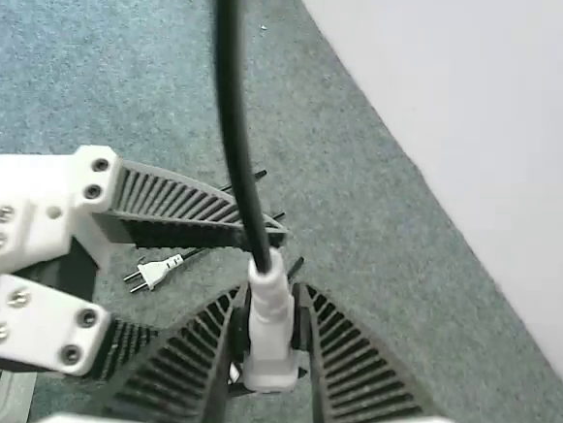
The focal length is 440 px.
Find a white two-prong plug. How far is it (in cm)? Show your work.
Position in the image: (266, 343)
Edge pixels: (249, 320), (294, 320)
Size in the image = 294 - 249 = 45 px
Real size ≈ 1.3 cm
Depth = focal length × real size / size in the image = 440 × 1.3 / 45 = 12.7 cm
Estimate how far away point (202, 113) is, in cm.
53.2
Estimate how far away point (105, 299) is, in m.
0.378
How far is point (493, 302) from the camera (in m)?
0.532
